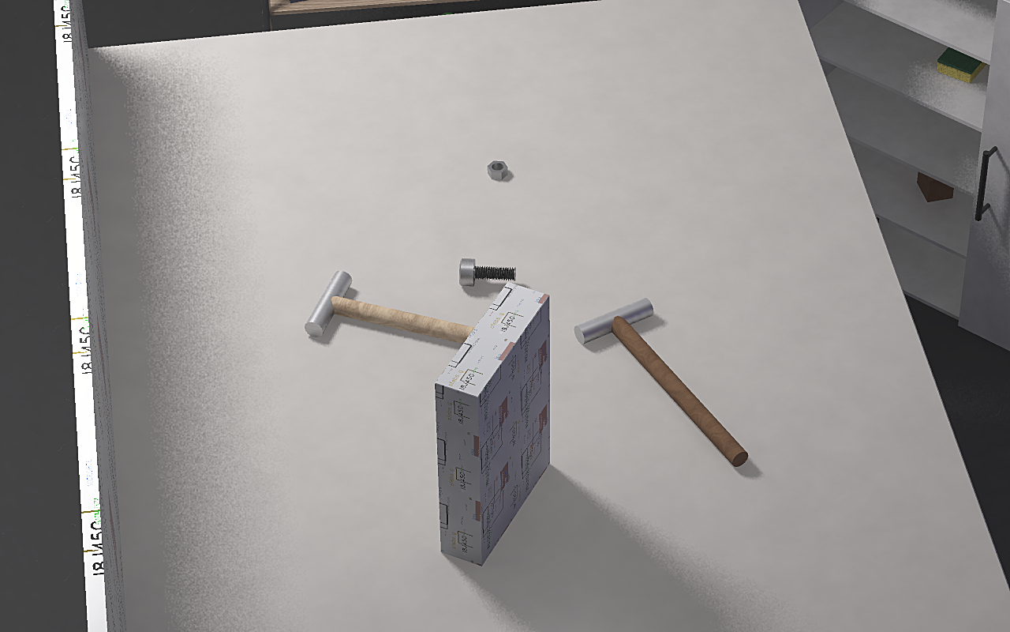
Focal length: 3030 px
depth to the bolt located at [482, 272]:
4.16 meters
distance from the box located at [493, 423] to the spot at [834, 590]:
0.48 meters
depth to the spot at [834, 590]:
3.75 meters
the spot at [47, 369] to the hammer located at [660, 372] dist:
1.56 meters
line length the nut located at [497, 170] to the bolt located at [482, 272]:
0.25 meters
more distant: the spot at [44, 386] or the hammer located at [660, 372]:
The spot at [44, 386]
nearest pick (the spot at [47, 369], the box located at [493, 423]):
The box located at [493, 423]
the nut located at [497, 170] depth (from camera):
4.36 meters
